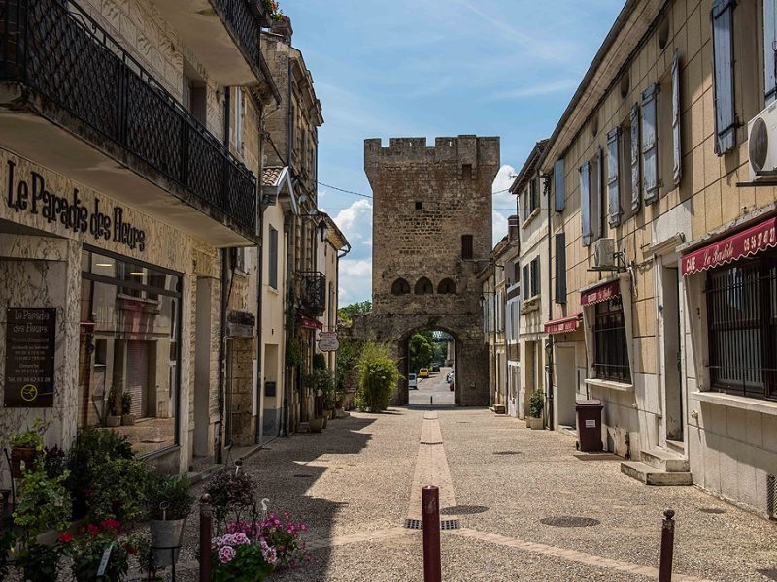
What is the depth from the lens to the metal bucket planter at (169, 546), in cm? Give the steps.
Opposite edges: (166, 519), (166, 567)
Actual size across the view ≈ 36.1 cm
Size in the image = 567 − 519 = 48 px
Focal length ≈ 830 px
Depth = focal length × actual size ÷ size in the image = 830 × 36.1 ÷ 48 = 624.2 cm
